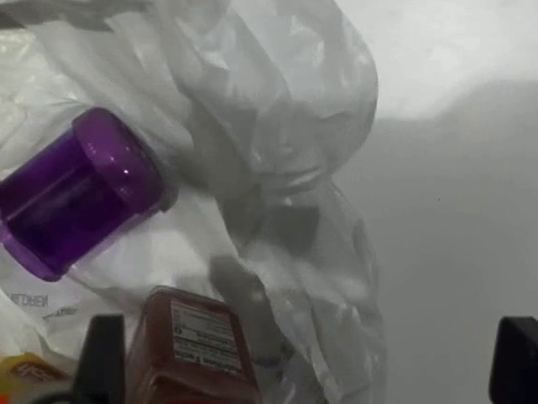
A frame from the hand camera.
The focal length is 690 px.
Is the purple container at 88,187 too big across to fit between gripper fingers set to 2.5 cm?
Yes
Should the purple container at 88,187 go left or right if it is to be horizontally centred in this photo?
right
